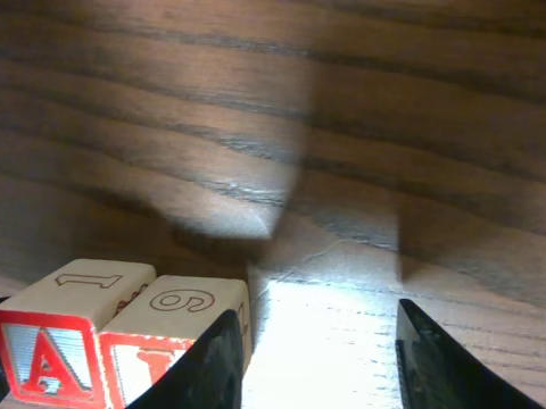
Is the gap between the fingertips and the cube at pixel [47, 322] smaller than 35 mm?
nope
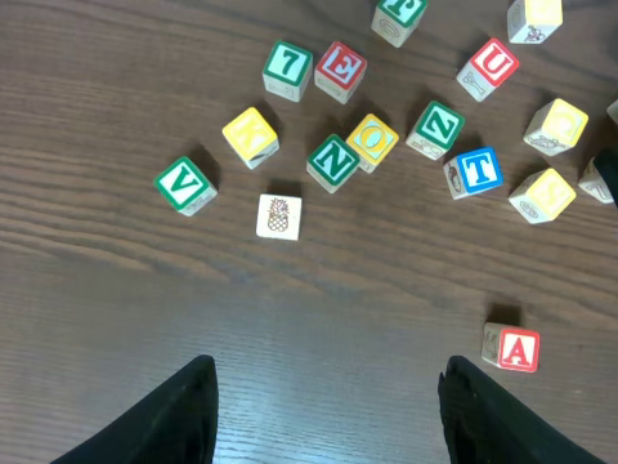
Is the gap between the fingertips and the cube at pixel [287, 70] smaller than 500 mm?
yep
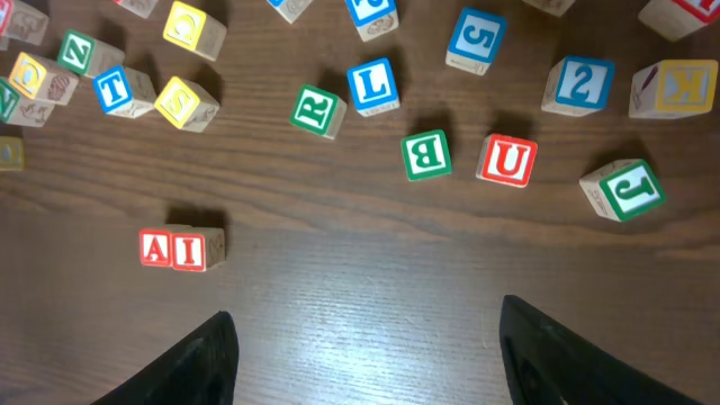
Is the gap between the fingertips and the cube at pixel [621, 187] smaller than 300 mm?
yep
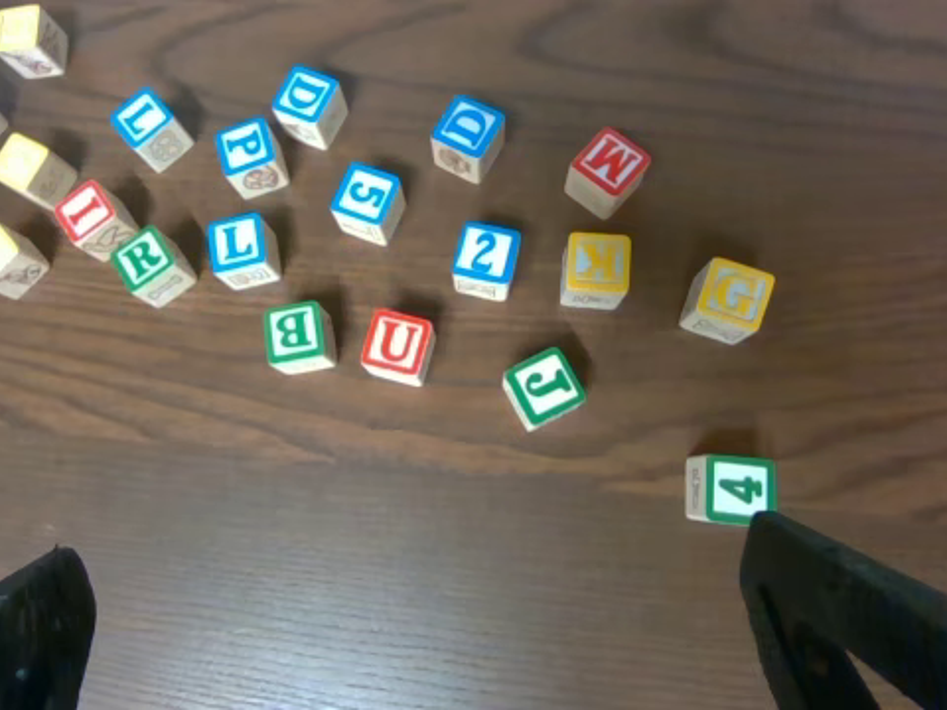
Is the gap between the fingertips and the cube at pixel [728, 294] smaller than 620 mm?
yep
